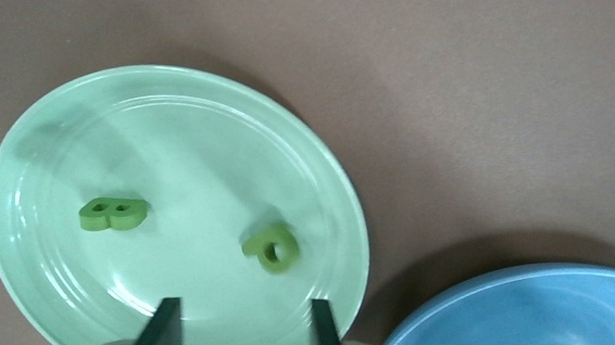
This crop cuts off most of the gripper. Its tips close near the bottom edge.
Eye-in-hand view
(1) Determine if the end effector, advanced 14 centimeters along its pointing direction, would still be short of the green plate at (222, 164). True or false?
Solution: false
(2) Do I correct left or right to get aligned with the green plate?
Solution: left
